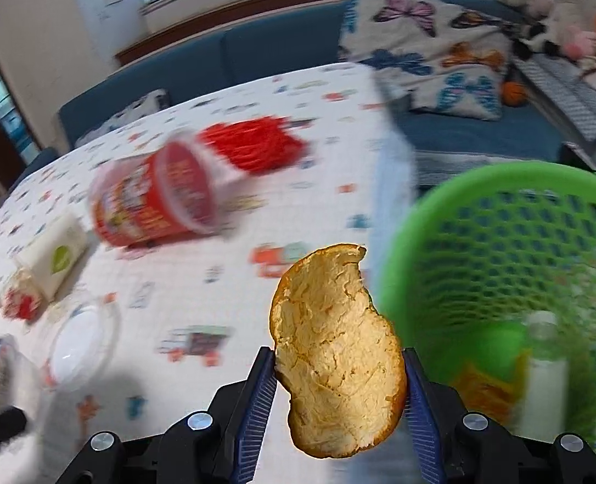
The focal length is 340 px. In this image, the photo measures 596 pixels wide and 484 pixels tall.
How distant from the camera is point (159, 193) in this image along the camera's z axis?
239 mm

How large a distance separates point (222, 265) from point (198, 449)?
0.20 metres

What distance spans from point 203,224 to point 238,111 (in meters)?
0.28

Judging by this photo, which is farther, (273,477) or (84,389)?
(84,389)

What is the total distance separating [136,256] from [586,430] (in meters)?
0.49

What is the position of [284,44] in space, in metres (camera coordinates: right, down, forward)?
(-0.072, -0.752, 1.127)

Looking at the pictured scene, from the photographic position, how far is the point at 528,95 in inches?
34.73

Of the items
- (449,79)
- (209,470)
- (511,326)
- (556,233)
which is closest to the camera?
(209,470)

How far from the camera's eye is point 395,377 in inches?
3.99

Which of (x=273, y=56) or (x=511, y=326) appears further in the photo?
(x=273, y=56)

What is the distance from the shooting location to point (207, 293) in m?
0.24

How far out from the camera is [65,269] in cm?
30.0

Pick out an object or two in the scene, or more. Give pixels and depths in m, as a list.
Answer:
- bottle (544, 356): 0.278 m

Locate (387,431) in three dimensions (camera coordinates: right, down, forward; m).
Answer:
(0.027, 0.059, 0.092)

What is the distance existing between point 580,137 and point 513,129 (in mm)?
222

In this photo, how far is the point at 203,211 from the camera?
28.9cm

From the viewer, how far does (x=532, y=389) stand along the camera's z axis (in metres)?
0.26

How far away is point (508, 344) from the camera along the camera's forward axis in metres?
0.34
